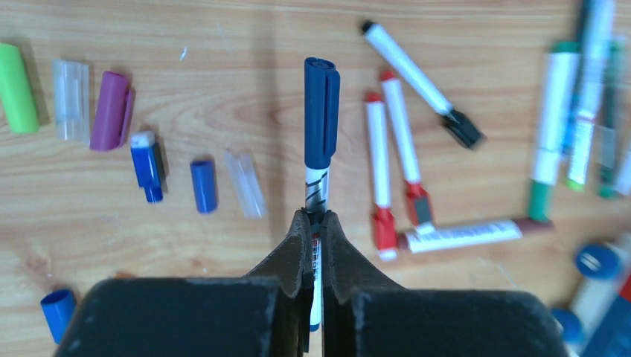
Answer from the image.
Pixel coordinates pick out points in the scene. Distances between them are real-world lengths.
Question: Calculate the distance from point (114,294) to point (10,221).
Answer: 8.6 inches

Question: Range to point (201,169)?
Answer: 7.1 inches

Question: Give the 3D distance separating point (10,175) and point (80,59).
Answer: 3.0 inches

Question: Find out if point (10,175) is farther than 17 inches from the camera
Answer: No

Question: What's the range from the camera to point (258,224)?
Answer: 8.3 inches

